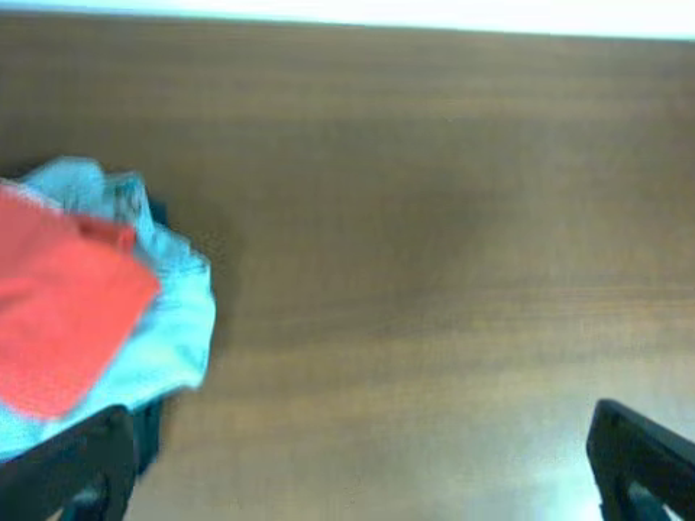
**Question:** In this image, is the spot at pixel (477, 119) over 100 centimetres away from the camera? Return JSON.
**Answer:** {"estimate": false}

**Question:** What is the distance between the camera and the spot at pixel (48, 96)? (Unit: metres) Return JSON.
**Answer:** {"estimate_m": 0.538}

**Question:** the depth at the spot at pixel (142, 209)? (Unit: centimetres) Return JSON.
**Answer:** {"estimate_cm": 44.9}

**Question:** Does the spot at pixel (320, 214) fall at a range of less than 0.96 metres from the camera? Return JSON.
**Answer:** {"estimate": true}

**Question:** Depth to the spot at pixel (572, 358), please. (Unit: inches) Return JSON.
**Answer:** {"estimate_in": 21.0}

